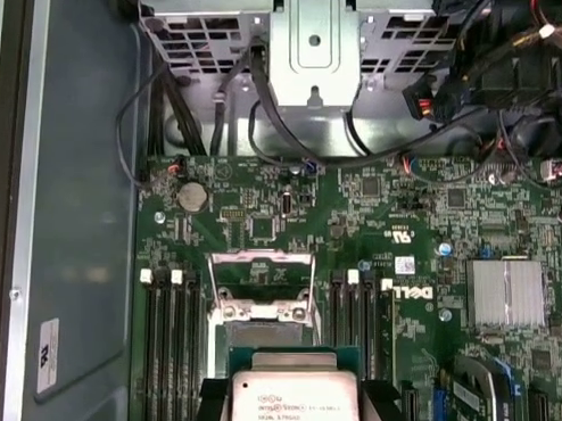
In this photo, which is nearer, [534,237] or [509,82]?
[509,82]

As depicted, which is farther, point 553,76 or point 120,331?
point 120,331

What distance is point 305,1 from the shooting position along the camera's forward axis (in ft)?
0.790

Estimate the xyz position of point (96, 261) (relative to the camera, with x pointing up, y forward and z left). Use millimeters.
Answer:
(-29, 248, 104)

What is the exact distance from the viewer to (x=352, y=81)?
0.237 meters

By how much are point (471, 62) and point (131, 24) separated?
21.5 centimetres

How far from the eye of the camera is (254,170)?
1.036 feet

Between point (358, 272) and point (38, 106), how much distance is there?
211 mm

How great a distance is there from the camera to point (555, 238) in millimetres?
311

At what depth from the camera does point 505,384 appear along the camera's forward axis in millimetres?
239

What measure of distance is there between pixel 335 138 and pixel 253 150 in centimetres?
6.1

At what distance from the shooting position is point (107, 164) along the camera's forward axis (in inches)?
10.29

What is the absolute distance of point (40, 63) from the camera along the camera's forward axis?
6.65 inches

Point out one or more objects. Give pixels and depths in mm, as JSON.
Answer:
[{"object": "cpu cover", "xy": [262, 257], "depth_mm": 285}, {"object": "motherboard", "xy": [403, 207], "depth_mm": 313}]

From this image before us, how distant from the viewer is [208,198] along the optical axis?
31.3cm

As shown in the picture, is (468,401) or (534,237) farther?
(534,237)

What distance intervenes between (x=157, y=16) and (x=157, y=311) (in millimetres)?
188

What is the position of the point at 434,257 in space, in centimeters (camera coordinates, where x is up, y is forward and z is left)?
(-3.2, 31.0, -10.3)
